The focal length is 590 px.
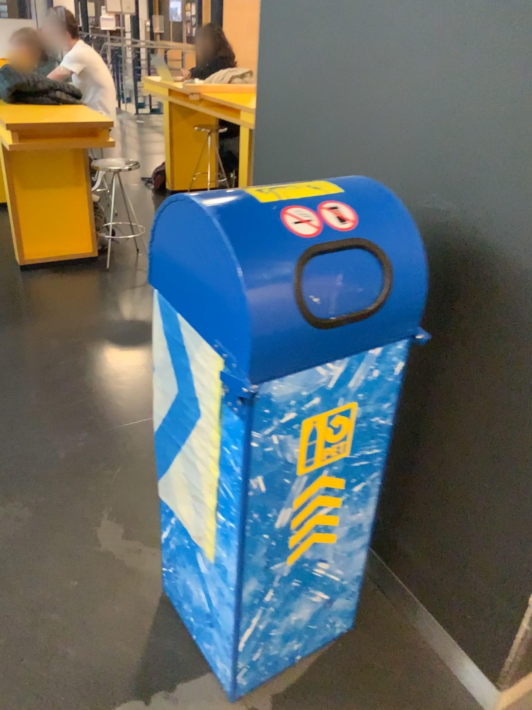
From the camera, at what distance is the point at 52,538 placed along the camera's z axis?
1697 millimetres

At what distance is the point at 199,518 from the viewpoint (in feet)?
4.06

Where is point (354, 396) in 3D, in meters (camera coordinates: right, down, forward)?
(0.16, 0.09, 1.06)

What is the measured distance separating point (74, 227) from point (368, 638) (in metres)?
2.94

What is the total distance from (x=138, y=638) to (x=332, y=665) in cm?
47

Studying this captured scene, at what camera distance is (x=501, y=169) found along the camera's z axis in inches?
40.4

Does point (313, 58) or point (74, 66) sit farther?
point (74, 66)

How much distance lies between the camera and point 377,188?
105 centimetres

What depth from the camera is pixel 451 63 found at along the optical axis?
42.6 inches

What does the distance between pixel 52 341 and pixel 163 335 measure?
6.00 ft

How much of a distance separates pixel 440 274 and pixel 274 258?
1.51 ft

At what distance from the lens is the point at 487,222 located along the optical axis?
1.07m

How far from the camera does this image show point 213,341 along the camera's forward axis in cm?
97

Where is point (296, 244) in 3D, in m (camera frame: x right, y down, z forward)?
(0.05, -0.16, 0.91)

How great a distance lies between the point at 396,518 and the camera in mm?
1506

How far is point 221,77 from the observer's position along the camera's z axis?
4477 millimetres

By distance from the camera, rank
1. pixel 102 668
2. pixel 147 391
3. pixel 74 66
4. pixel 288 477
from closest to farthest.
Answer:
pixel 288 477, pixel 102 668, pixel 147 391, pixel 74 66

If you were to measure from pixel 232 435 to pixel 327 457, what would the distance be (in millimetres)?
224

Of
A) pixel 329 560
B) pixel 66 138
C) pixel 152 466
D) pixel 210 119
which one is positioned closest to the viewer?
pixel 329 560

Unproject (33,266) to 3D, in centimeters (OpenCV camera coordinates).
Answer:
(-138, -48, 350)

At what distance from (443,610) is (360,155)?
43.2 inches

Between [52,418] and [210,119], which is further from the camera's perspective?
[210,119]

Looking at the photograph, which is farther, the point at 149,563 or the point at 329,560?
the point at 149,563
